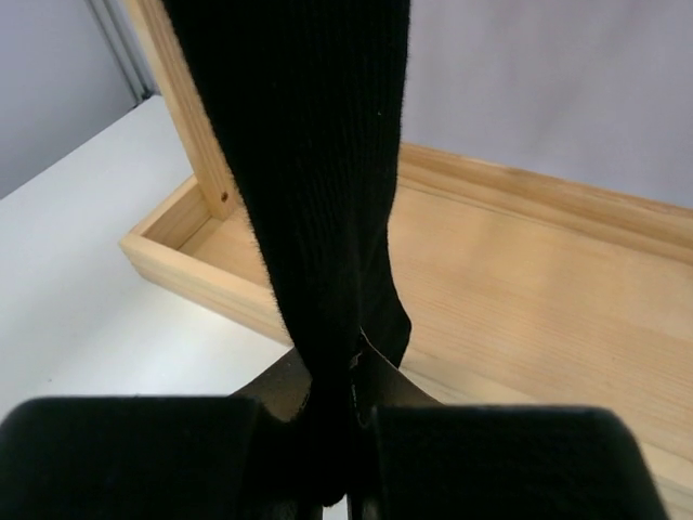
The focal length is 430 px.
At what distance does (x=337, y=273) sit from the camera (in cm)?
8.3

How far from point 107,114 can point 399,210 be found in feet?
1.741

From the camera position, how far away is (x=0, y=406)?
1.101ft

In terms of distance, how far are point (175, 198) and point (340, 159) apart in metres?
0.377

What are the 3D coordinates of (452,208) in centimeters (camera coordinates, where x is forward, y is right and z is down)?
(43.8, 10.9, -5.7)

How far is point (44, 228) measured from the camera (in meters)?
0.475

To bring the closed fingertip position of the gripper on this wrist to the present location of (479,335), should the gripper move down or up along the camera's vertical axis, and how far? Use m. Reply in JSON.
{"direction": "down", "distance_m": 0.038}

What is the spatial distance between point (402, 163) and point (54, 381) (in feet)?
1.235

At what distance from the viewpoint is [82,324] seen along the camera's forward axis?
38.2cm

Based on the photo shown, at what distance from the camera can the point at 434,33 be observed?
43.4 cm

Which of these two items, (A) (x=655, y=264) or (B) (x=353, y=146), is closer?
(B) (x=353, y=146)

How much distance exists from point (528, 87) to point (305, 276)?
44.1cm

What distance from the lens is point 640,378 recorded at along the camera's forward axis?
307mm

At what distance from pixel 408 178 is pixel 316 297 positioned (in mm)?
397

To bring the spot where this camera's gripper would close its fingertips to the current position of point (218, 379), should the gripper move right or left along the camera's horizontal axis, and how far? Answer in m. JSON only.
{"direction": "left", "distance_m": 0.098}

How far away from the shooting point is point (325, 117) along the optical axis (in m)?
0.065

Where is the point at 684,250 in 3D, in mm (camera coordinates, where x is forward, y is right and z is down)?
(363, 293, -11)

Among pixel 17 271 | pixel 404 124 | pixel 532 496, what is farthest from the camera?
pixel 404 124

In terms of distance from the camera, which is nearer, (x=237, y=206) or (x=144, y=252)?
(x=144, y=252)

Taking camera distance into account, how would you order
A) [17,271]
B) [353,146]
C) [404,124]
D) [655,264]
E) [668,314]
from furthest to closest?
[404,124] > [17,271] > [655,264] > [668,314] > [353,146]

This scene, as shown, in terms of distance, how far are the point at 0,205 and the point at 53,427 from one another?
24.64 inches

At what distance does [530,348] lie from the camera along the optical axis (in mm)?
330

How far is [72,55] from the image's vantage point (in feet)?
1.976

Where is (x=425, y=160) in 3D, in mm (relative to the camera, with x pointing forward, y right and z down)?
(434, 80, -105)

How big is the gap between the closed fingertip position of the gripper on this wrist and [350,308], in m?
0.056

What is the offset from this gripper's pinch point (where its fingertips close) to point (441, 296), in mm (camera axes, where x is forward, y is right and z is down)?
(220, 86, 8)

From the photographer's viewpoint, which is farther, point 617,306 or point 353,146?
point 617,306
